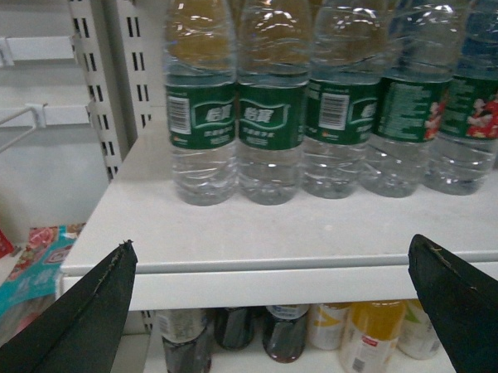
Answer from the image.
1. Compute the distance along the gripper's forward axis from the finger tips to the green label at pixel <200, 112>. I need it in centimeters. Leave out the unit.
19.2
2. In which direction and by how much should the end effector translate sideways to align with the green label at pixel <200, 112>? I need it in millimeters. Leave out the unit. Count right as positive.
-40
